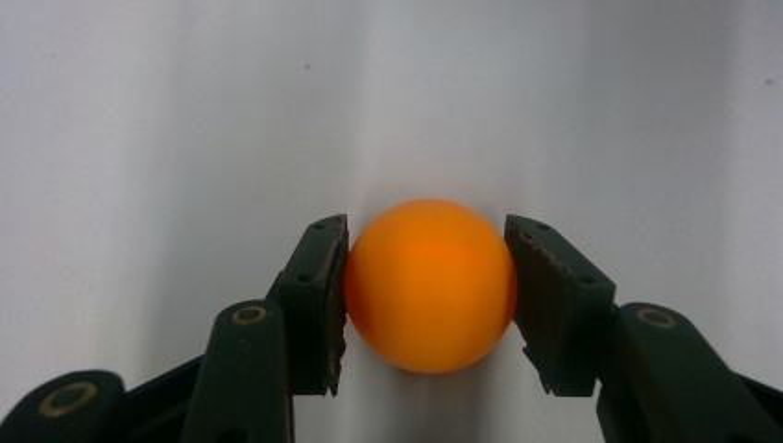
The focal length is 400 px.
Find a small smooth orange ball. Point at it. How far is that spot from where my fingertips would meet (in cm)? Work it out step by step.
Where the fingertips would meet: pixel (425, 248), depth ≈ 11.4 cm
Small smooth orange ball: pixel (431, 274), depth ≈ 7.1 cm
Forward = object depth − fingertip depth = 7.1 − 11.4 = -4.3 cm
Right of the fingertips ≈ -0.3 cm
Down from the fingertips ≈ 0.2 cm
Distance = √(forward² + right² + down²) = √((-4.3)² + (-0.3)² + 0.2²) = 4.3 cm
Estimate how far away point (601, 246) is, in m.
0.115
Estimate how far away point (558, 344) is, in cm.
6.7
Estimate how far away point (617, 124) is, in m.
0.118
